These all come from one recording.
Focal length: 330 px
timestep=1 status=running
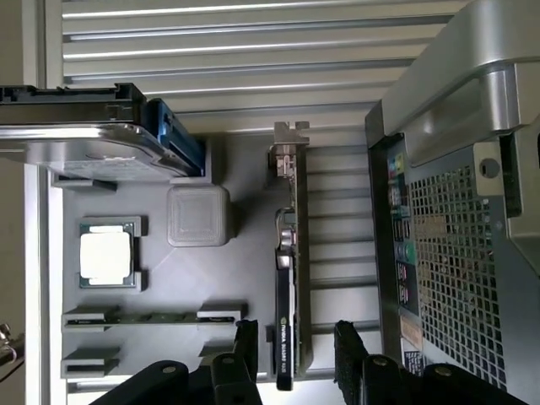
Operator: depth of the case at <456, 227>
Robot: 18.6 centimeters
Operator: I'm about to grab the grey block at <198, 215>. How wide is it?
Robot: 3.0 centimeters
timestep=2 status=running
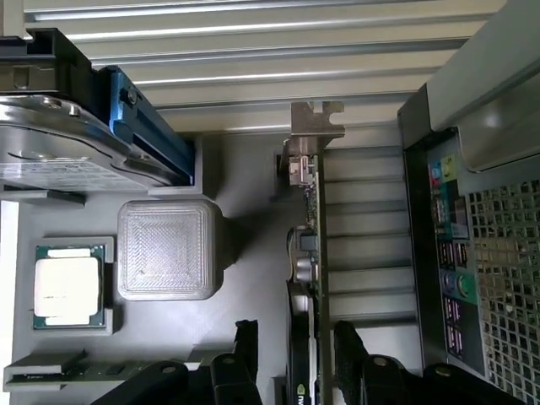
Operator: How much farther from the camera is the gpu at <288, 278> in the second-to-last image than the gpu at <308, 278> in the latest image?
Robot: 5.6 centimeters
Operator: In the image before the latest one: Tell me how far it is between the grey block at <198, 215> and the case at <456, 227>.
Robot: 14.2 centimeters
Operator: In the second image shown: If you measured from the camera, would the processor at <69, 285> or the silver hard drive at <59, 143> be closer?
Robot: the silver hard drive
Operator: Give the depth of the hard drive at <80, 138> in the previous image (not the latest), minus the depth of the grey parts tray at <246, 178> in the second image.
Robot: -8.3 centimeters
